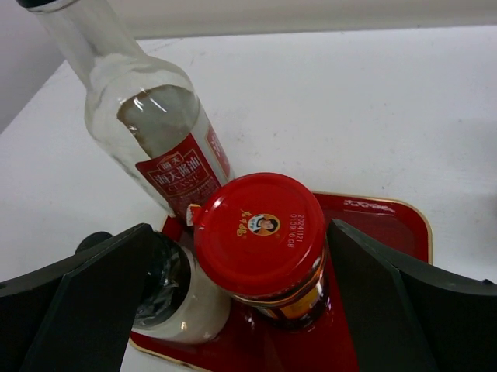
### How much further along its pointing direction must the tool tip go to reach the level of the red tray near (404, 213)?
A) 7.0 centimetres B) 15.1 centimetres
A

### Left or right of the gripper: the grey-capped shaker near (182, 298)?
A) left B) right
A

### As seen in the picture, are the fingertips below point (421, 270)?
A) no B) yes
A

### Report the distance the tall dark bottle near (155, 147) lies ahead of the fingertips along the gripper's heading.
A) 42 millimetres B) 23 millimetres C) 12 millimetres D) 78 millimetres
A

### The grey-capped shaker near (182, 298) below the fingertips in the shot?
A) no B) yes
B

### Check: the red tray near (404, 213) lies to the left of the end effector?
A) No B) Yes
A

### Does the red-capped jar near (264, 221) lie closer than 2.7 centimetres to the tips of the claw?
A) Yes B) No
A

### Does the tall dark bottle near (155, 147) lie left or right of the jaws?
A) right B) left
B

